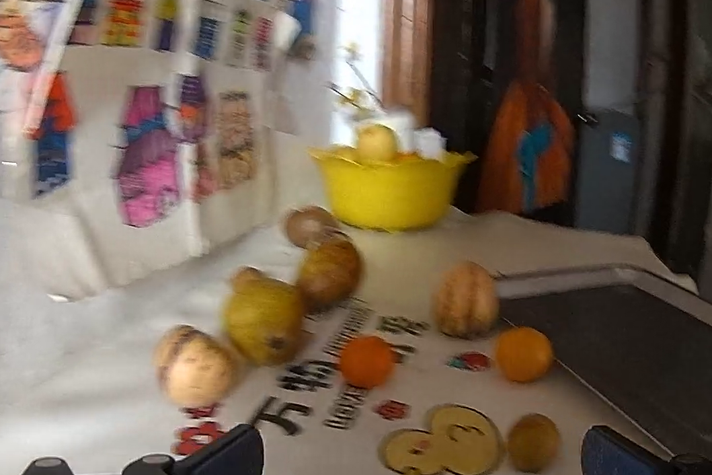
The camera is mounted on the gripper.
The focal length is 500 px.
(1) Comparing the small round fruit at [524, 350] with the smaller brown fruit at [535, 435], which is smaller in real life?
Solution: the smaller brown fruit
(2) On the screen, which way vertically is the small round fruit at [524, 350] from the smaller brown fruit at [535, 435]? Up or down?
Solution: up
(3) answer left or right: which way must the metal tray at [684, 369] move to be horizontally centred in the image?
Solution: left
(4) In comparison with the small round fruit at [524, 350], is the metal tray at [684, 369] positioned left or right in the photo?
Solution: right
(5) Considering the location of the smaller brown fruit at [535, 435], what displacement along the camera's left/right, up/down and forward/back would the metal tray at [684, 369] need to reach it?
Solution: left 13.6cm, down 1.5cm and back 9.9cm
